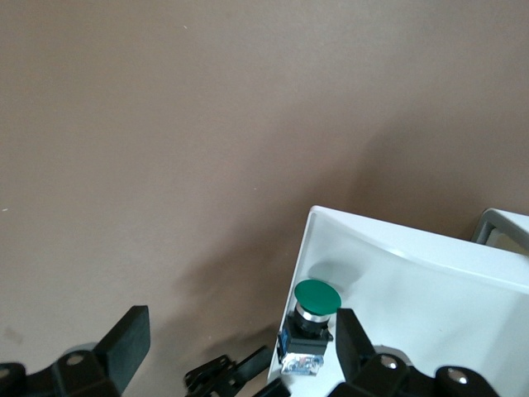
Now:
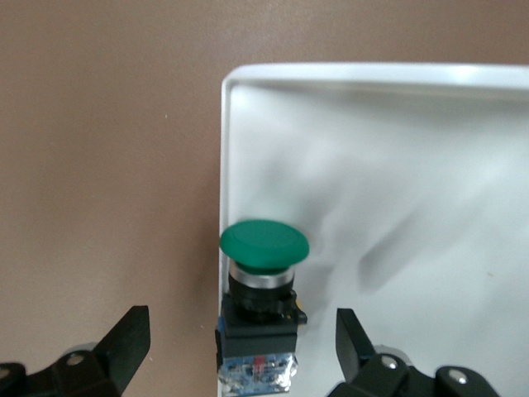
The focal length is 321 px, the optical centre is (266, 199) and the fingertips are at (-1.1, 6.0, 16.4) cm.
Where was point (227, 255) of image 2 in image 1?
[296, 298]
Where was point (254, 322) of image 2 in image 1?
[305, 337]
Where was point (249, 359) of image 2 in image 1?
[298, 355]
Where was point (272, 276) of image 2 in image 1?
[319, 316]
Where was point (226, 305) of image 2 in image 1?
[290, 324]
